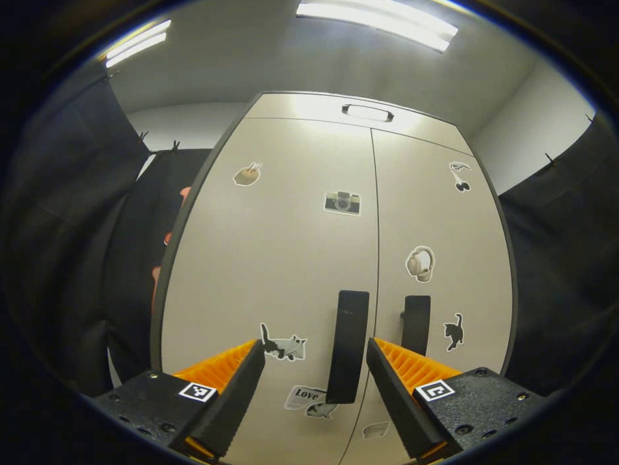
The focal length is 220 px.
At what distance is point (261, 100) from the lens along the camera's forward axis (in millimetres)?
397

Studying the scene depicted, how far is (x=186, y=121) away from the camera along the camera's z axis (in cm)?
148.4

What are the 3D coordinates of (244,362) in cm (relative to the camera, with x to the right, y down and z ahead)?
(-4.0, 8.8, 10.1)

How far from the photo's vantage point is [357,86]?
4.452 feet

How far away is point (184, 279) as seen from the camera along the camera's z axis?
0.728 feet

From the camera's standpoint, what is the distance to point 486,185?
290mm

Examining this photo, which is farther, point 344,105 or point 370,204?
point 344,105

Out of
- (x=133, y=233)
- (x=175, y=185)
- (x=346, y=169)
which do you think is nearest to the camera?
(x=346, y=169)

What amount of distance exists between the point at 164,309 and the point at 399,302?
28.6cm

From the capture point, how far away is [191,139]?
1404mm

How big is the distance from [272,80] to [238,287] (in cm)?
198.7

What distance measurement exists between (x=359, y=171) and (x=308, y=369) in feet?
0.984

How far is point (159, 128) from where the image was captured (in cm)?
143.1

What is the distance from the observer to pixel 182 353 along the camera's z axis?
0.180 m

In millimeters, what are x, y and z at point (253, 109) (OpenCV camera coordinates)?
(-121, -299, 375)

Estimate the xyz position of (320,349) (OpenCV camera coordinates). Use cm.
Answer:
(1.0, 14.0, 19.3)

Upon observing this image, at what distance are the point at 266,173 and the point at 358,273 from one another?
0.198 metres

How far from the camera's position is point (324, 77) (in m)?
1.317

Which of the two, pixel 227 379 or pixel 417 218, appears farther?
pixel 417 218

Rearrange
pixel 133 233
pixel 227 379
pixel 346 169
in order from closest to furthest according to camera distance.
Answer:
pixel 227 379
pixel 346 169
pixel 133 233

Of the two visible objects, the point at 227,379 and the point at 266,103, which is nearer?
the point at 227,379

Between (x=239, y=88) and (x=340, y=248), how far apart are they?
2.105 meters

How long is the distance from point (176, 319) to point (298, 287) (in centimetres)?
15.9
